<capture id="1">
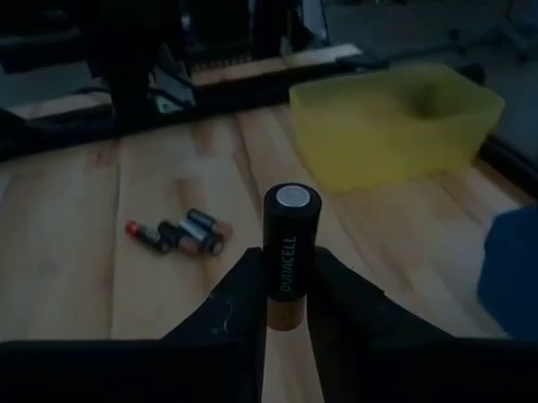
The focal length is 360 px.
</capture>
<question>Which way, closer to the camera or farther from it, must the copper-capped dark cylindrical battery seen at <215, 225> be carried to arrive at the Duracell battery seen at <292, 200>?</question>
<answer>closer</answer>
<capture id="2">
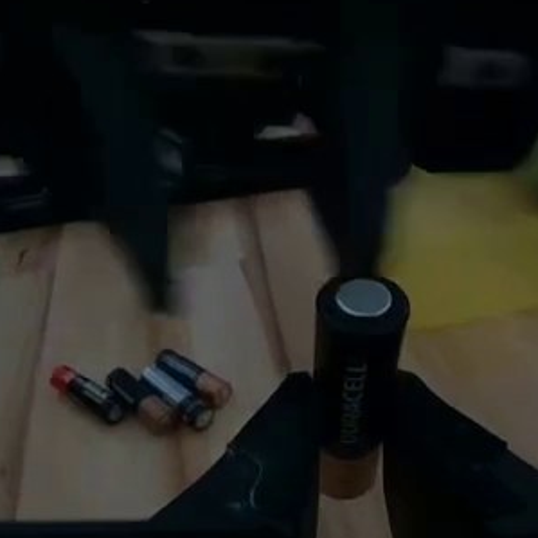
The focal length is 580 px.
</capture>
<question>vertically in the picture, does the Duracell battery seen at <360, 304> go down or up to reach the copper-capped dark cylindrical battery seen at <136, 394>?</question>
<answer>down</answer>
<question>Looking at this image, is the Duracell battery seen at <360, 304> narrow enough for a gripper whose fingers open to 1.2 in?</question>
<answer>yes</answer>
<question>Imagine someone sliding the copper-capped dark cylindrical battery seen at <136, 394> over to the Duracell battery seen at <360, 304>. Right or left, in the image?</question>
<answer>right</answer>
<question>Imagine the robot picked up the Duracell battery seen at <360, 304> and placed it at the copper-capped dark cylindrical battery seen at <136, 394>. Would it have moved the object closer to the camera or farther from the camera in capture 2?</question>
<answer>farther</answer>
